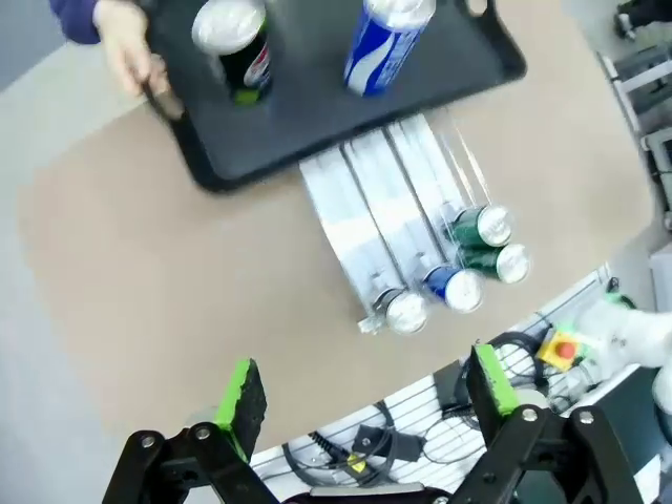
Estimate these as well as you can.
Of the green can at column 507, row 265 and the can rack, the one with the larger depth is the can rack.
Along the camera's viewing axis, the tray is 20.7 inches out.
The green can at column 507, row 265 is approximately 1.5 inches in width.
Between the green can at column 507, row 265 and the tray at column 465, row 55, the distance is 13.5 inches.
